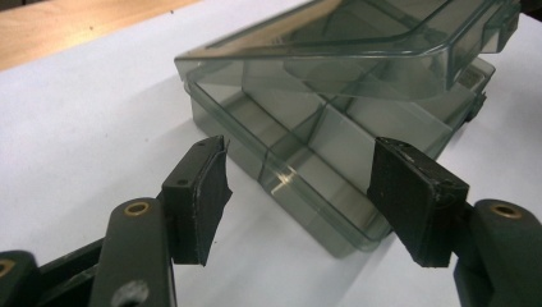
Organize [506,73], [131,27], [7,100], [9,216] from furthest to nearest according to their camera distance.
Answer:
[506,73] → [131,27] → [7,100] → [9,216]

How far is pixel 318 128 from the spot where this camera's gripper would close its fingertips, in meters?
0.069

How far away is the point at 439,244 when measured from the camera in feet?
0.247

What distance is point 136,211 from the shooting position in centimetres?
7.0

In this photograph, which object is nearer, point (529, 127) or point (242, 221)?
point (242, 221)

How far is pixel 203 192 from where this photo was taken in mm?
78

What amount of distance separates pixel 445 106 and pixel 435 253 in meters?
0.165

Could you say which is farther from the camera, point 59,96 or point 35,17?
point 35,17

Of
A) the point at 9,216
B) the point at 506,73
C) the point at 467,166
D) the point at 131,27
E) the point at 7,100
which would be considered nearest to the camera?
the point at 9,216

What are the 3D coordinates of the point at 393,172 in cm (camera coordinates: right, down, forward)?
(4.0, 0.6, 9.1)

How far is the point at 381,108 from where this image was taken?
19.1 centimetres

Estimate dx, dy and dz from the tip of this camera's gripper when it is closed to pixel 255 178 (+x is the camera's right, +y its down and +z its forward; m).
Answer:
(-0.020, 0.013, 0.058)

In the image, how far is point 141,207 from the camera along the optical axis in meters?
0.072

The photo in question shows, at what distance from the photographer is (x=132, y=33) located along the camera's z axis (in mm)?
230

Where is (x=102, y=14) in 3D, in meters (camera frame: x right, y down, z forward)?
(-0.164, -0.136, 0.269)

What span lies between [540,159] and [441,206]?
0.238 metres

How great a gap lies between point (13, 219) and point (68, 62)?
120mm

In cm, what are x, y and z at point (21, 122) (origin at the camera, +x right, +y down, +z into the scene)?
(-15.3, -1.9, 16.9)

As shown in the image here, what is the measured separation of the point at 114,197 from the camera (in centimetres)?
15.3

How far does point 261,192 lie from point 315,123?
5.3 cm

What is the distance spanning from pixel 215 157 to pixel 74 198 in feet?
0.355

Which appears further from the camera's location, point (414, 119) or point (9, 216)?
point (414, 119)

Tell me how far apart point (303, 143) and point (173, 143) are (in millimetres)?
86

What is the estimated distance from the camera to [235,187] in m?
0.169

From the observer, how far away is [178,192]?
7.2 centimetres

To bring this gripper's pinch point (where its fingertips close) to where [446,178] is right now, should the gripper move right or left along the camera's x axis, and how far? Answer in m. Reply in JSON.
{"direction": "right", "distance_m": 0.038}

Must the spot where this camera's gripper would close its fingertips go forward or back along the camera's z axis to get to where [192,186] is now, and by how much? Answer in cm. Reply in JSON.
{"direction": "back", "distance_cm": 3.9}
